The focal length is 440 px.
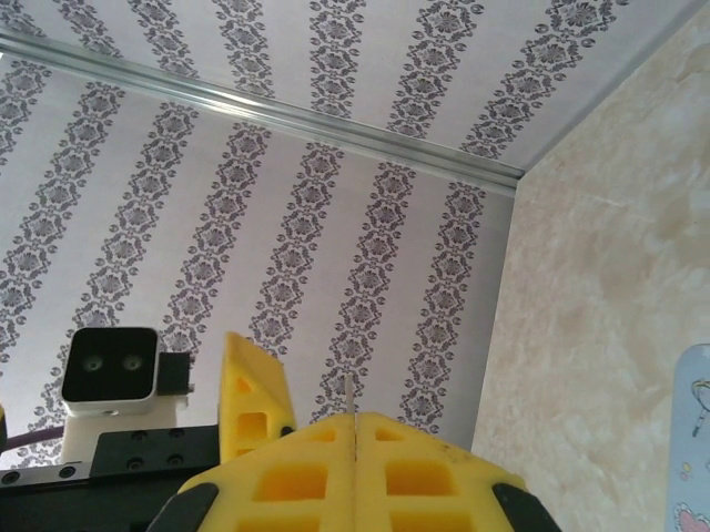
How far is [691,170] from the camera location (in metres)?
0.341

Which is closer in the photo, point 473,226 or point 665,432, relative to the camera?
point 665,432

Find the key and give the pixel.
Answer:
(348, 391)

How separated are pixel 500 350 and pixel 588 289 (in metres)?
0.208

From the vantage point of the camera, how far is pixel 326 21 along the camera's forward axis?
564 mm

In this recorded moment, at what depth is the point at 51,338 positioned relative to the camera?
674mm

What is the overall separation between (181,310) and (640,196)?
0.636 m

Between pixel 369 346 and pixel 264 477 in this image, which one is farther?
pixel 369 346

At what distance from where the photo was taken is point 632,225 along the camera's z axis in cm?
39.6

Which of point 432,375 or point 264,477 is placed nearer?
point 264,477

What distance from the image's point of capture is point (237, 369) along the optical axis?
0.147m

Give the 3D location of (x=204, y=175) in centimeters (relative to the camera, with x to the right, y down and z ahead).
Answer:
(-26.1, -16.5, 75.4)

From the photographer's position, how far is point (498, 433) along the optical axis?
1.823 ft

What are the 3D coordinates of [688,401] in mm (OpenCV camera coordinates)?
(153, 60, 198)

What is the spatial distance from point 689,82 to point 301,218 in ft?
1.784

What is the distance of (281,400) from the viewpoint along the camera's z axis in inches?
6.20

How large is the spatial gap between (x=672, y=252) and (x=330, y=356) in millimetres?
493

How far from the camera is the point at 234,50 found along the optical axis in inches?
26.06
